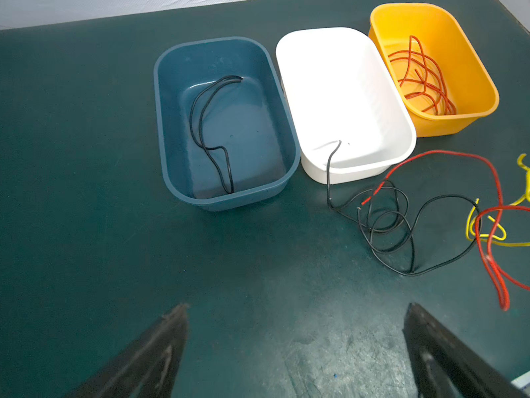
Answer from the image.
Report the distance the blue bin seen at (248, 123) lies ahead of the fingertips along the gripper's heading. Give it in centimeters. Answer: roughly 30.9 centimeters
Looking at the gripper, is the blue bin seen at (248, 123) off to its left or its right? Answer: left
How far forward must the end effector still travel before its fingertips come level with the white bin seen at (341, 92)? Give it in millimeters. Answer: roughly 372 millimeters
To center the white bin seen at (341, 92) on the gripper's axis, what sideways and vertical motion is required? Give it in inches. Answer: 3.6 inches to the right, then 2.2 inches up
